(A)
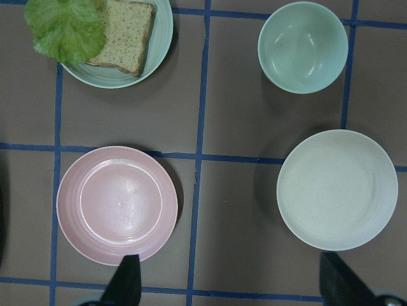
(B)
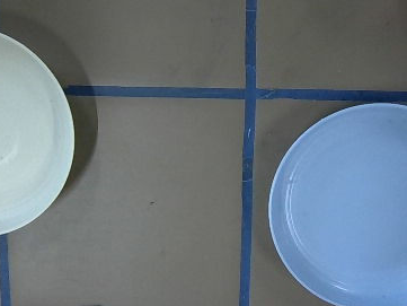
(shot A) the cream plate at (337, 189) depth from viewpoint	50.0 cm
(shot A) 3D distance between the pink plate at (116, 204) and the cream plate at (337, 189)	37.8 cm
